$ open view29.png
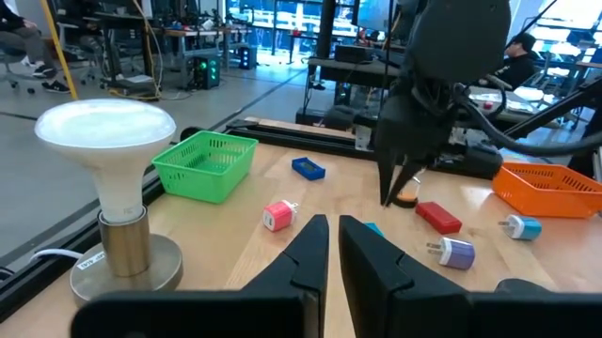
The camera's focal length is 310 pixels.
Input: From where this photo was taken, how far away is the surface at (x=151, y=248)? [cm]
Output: roughly 30 cm
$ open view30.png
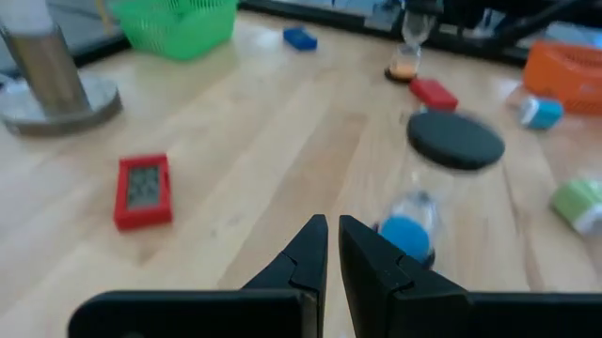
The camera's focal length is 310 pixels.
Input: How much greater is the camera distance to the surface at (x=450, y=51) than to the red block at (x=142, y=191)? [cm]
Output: roughly 31 cm
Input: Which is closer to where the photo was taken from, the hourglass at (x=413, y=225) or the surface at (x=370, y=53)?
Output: the hourglass at (x=413, y=225)
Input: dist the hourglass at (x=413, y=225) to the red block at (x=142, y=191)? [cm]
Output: roughly 18 cm
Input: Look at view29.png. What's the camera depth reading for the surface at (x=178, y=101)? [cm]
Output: roughly 351 cm
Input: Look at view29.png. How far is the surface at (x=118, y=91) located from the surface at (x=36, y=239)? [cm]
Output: roughly 260 cm
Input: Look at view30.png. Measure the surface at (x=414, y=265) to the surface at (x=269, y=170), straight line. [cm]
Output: roughly 20 cm
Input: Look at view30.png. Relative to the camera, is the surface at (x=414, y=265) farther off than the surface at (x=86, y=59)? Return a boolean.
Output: false
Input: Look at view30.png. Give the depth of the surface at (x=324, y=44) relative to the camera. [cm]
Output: roughly 51 cm
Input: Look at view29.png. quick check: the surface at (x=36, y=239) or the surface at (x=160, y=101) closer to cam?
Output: the surface at (x=36, y=239)
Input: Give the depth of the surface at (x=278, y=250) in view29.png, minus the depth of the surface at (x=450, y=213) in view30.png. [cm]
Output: 13 cm
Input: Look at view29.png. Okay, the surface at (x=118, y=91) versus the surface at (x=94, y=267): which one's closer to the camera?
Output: the surface at (x=94, y=267)
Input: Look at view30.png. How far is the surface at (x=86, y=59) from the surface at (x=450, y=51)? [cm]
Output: roughly 56 cm
